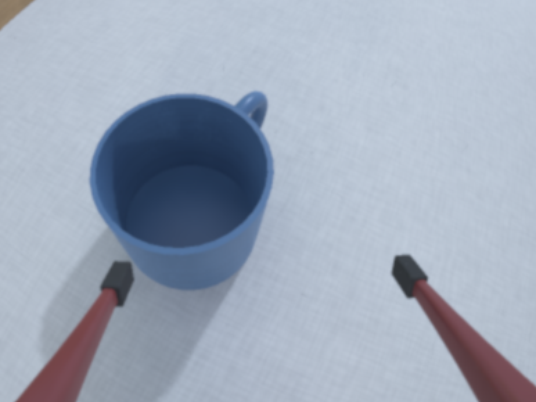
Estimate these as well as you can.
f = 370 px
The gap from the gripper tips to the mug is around 126 mm.
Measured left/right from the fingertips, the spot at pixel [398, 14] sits 175 mm to the right.
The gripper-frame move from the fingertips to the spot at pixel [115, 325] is 84 mm to the left, 73 mm down and 51 mm forward.
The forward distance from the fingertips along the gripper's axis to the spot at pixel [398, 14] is 295 mm.
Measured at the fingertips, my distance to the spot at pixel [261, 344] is 95 mm.
